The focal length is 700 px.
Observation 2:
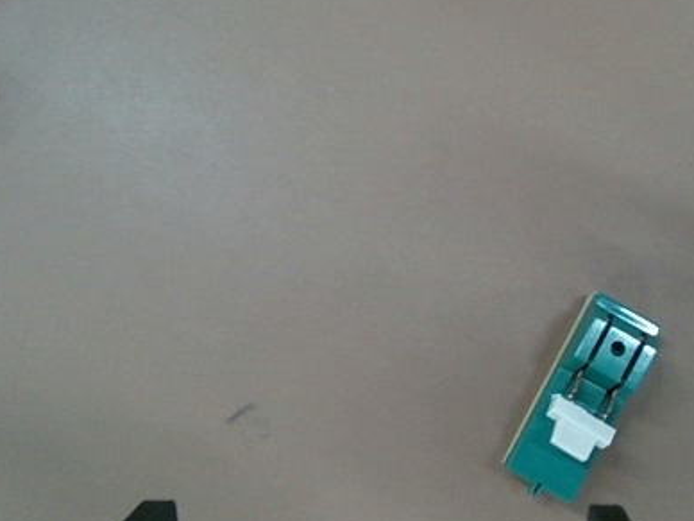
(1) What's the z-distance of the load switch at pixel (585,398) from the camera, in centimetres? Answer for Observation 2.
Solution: 38.7 centimeters
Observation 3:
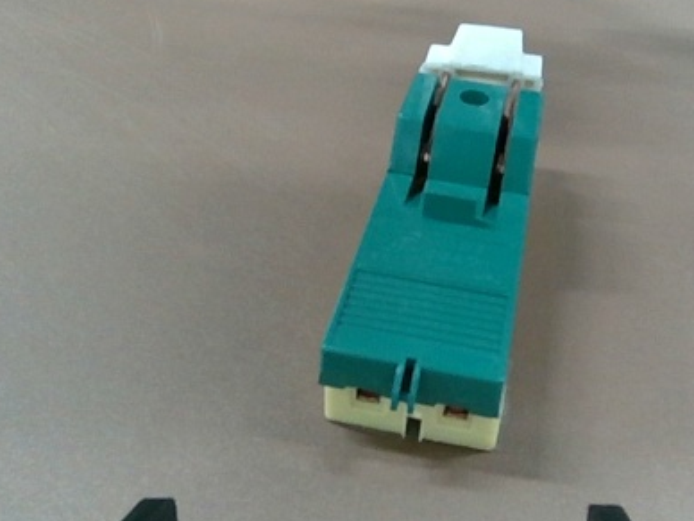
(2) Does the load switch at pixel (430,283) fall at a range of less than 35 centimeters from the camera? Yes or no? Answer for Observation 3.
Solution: yes
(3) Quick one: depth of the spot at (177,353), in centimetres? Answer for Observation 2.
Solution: 45.4 centimeters
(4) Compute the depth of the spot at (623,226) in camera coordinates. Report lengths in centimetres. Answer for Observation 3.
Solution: 23.6 centimeters
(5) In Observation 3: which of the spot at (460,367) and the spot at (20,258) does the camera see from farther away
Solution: the spot at (20,258)
